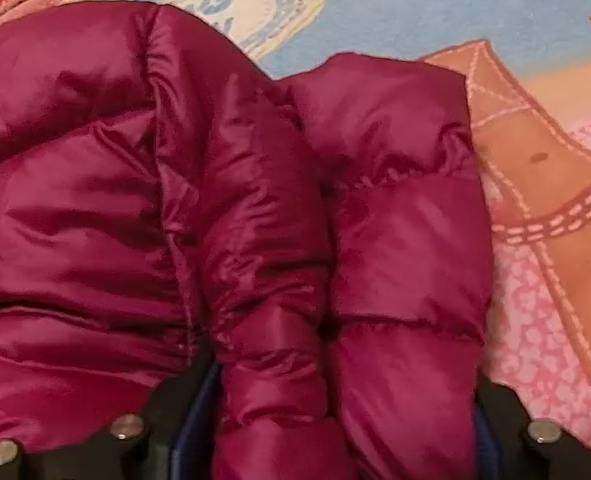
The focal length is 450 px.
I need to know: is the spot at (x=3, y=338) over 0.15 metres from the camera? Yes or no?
No.
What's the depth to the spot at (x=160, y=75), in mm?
About 118 millimetres.
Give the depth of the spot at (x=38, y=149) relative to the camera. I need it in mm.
Roughly 117 millimetres.
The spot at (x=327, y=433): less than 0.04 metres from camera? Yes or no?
No.
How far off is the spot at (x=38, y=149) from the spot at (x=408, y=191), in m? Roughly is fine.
I get 0.11 metres.
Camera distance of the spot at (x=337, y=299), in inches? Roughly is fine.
The camera is 4 inches from the spot at (x=337, y=299).
